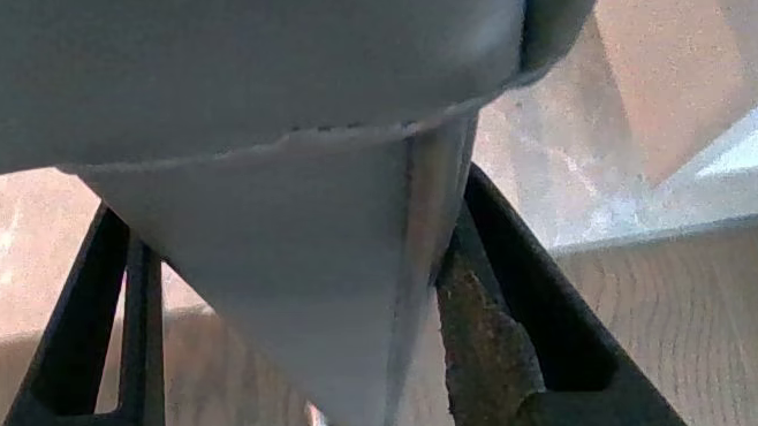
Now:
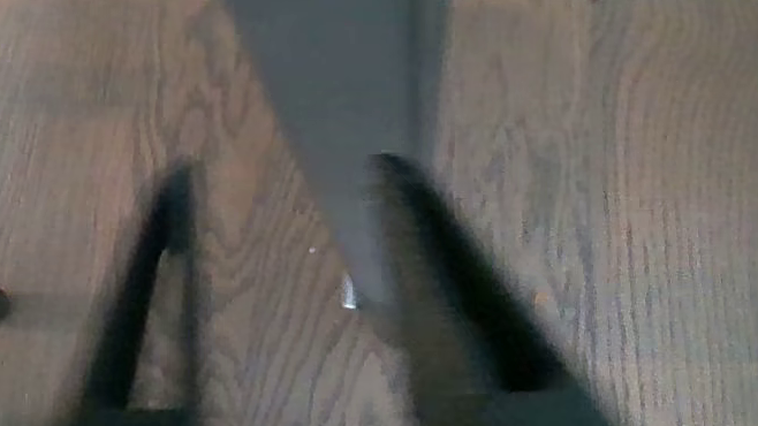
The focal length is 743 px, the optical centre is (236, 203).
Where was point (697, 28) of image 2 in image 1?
[652, 283]
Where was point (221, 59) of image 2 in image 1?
hidden
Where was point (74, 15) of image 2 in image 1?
out of view
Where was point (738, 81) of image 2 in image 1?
[710, 336]
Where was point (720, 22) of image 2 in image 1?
[672, 272]
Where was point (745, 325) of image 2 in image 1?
out of view
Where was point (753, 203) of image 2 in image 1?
out of view
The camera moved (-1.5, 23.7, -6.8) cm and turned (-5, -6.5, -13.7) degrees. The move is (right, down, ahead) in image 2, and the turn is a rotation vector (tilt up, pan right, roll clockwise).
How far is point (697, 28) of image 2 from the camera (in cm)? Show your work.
Match in image 1: (652, 283)
Lens distortion: small
With the camera's turn undone = (652, 283) rotated by (5, 6.5, 13.7) degrees = (738, 334)
Disparity in y = 334 - 28 = 306 px
Pixels from centre = 334 - 203 = 131 px
Depth = (focal length · move down - pixels from centre · move ahead) / disparity = (743 · 23.7 - 131 · (-6.8)) / 306 = (17609.1 - (-890.8)) / 306 = 18499.9 / 306 = 60.5 cm
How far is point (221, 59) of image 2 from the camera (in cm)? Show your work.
Match in image 1: hidden, so can't triangulate
Depth by eye ≈ 67.6 cm
